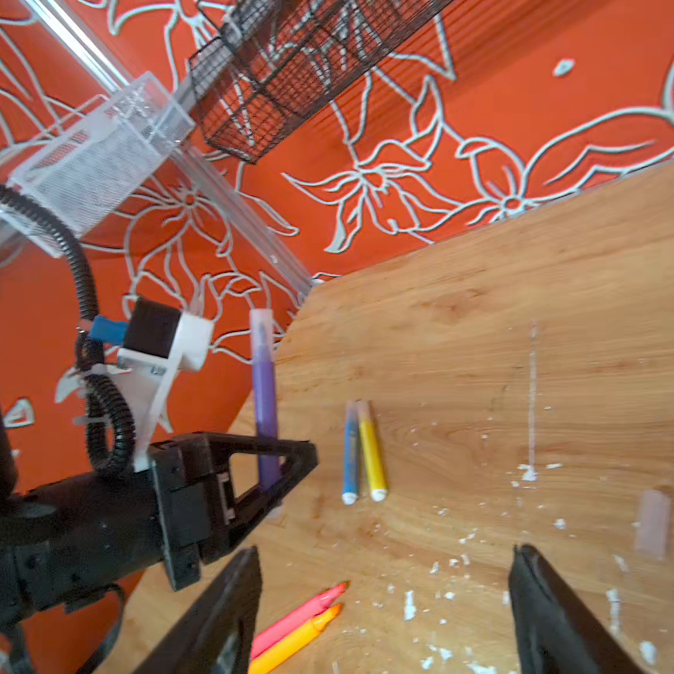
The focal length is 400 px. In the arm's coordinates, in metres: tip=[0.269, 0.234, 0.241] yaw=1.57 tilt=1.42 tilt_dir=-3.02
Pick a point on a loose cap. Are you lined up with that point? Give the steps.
Loose cap: at (653, 527)
Spot straight below the gripper: below the image
Gap right in the image ~ 0.051 m
Gap up in the image ~ 0.084 m
Image right, in the arm's axes = (cos(yaw), sin(yaw)) = (cos(1.57), sin(1.57)) = (0.001, 1.000)
Image up, in the arm's axes = (-sin(yaw), cos(yaw)) = (-1.000, 0.001)
Move = gap right * image right + gap up * image up = 0.051 * (0.001, 1.000) + 0.084 * (-1.000, 0.001) = (-0.084, 0.051) m
New position = tip + move = (0.269, 0.234) + (-0.084, 0.051) = (0.185, 0.285) m
Length of the move = sqrt((-0.084)**2 + 0.051**2) = 0.098 m
Lined up (within 0.02 m)? 0.098 >= 0.02, so no
